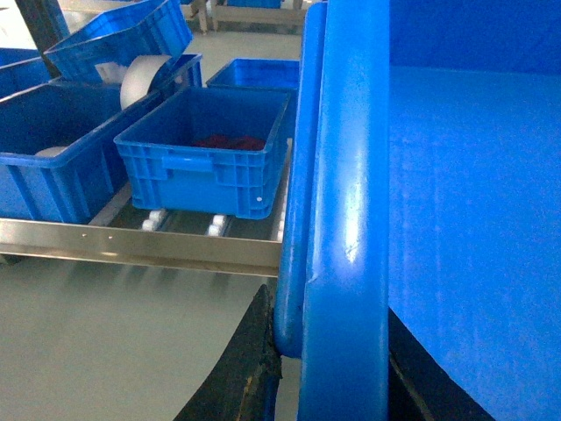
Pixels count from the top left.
Question: Distance from camera to the spot at x=145, y=74 minus distance to the point at x=488, y=272: what is it?
Answer: 31.0 in

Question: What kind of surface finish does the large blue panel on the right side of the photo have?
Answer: Smooth and mostly plain

Question: Tell which is farther away: the point at x=158, y=103 or the white rollers at x=152, y=218.
Answer: The point at x=158, y=103

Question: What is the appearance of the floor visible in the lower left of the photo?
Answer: A plain, smooth grey floor

Question: How far is the point at x=502, y=127 from where the picture was taken?
Answer: 10.1 in

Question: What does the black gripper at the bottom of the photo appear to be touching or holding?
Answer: It appears to be gripping the edge of a large blue object.

